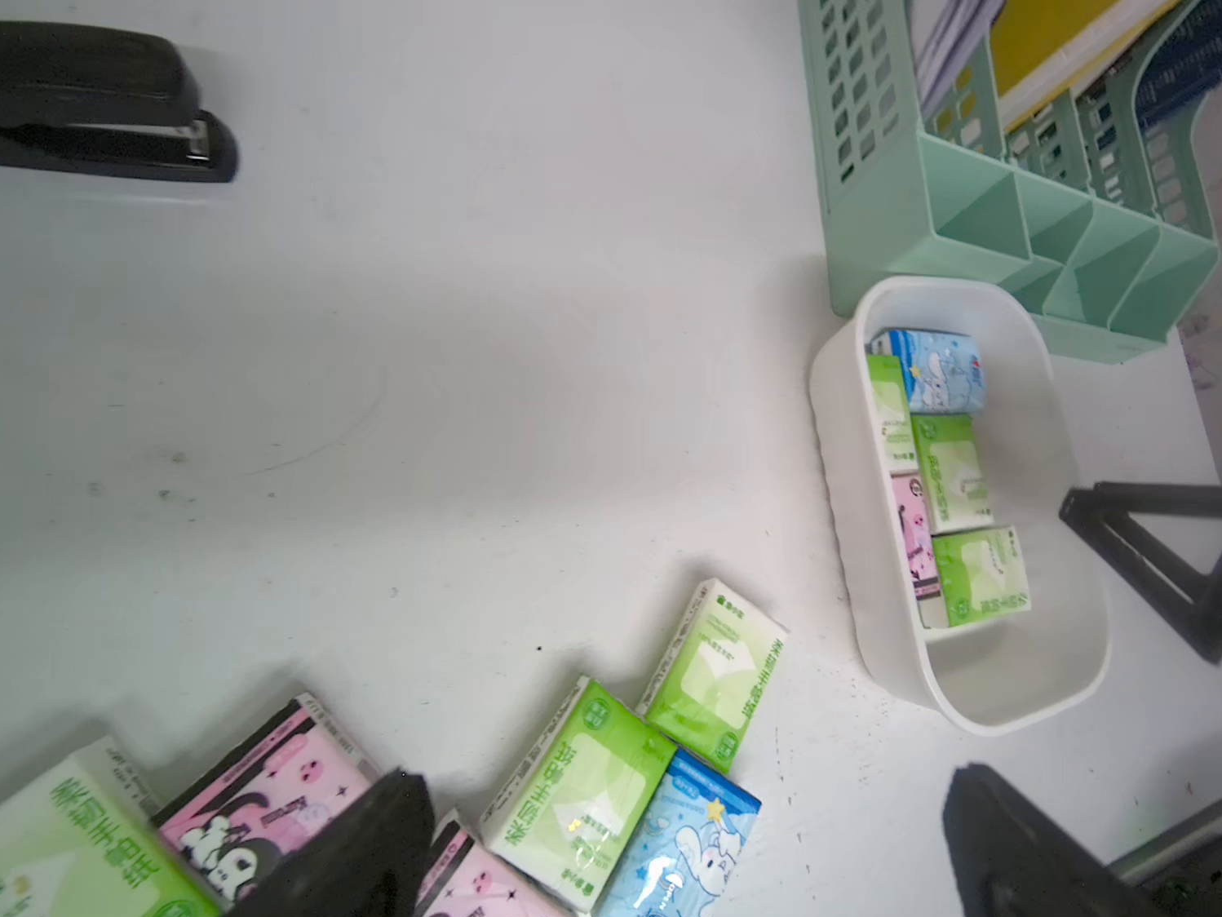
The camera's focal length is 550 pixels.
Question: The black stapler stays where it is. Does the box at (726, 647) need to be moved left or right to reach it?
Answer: left

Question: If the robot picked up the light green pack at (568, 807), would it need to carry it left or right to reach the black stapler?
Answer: left

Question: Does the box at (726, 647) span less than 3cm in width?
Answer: no

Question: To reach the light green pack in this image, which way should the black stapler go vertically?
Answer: down

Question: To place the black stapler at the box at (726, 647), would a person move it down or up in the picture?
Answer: down

